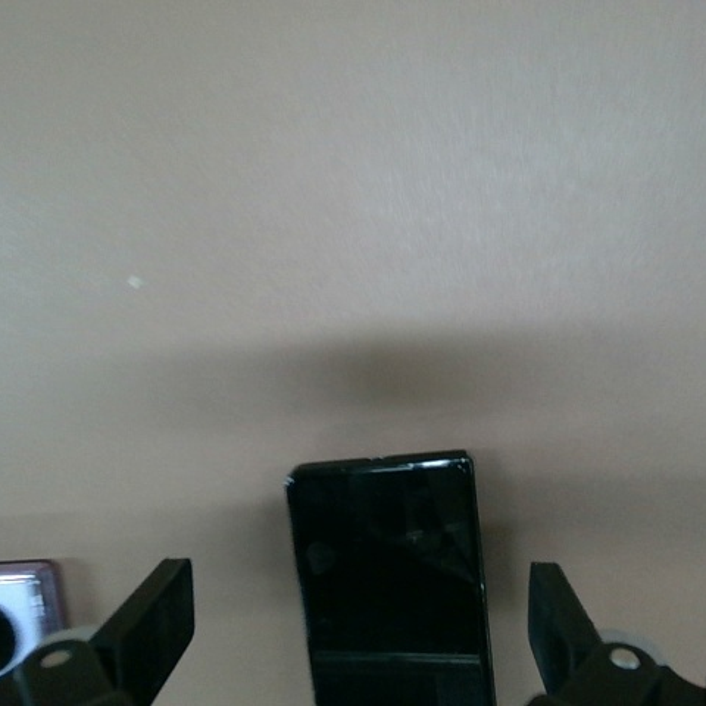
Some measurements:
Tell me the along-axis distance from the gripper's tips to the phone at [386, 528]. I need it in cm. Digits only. 4.1
